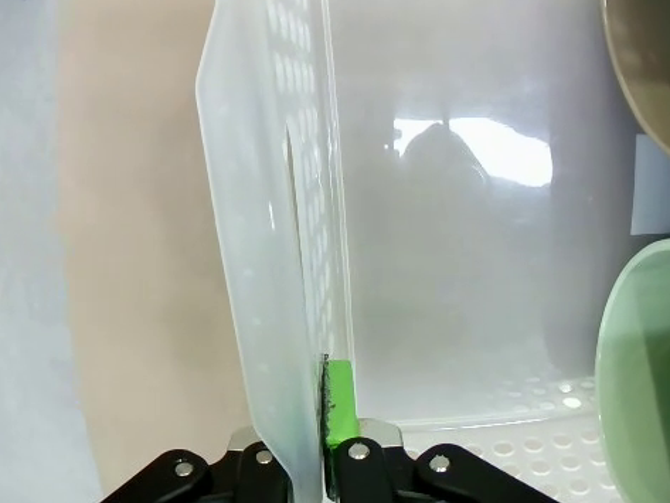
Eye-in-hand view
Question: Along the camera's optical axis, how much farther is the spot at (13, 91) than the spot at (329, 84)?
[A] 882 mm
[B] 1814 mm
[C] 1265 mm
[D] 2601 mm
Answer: A

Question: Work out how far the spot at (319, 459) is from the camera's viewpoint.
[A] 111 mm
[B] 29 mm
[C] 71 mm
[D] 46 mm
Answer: A

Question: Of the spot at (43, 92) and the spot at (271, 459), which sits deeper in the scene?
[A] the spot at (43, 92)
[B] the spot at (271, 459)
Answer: A

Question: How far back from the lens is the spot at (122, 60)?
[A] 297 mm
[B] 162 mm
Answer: B

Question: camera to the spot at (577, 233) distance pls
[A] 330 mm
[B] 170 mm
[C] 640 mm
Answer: B

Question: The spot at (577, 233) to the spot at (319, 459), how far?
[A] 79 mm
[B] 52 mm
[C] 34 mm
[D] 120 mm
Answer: D

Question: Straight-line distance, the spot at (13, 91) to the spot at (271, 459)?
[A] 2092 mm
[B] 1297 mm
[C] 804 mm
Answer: B

